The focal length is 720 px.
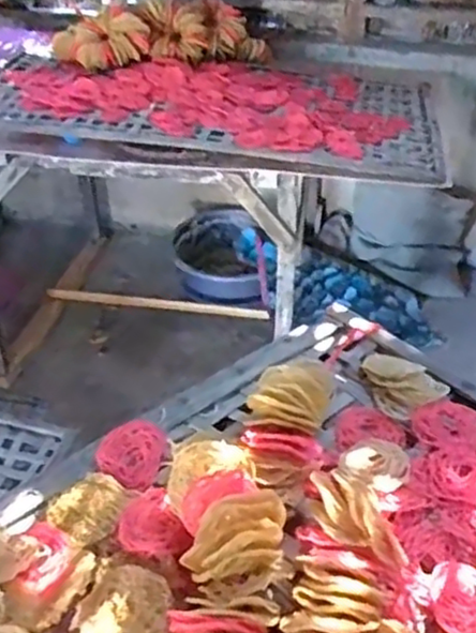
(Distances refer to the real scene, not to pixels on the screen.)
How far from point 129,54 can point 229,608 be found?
1418mm

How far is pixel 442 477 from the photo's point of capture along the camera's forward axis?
2.079ft

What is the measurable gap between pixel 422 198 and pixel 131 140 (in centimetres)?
96.0

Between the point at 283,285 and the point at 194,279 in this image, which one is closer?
the point at 283,285

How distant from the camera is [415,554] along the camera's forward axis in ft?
1.901

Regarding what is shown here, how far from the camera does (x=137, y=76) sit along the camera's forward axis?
1.649 metres

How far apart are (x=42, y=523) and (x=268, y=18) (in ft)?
5.496

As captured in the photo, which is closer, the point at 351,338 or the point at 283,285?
the point at 351,338

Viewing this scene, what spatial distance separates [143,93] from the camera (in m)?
1.605

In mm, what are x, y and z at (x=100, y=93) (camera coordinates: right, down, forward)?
(-299, -491, 1594)

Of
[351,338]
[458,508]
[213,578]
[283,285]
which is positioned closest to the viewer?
[213,578]

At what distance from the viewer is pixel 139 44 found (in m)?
1.649

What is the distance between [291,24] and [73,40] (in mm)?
618

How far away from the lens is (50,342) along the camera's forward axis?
2057 millimetres

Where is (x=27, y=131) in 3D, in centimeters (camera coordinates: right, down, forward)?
(-42.7, -38.0, 149.9)

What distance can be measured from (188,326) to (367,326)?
129.2cm

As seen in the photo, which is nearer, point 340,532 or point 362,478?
point 340,532

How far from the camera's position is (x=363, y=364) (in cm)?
77.0

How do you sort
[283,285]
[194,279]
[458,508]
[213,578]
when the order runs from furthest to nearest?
[194,279] → [283,285] → [458,508] → [213,578]

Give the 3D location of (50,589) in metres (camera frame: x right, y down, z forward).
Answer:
(-0.140, 0.206, 0.564)

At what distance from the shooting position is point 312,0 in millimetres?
1921

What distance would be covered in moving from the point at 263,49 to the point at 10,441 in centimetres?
110.9

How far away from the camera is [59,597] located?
21.92 inches
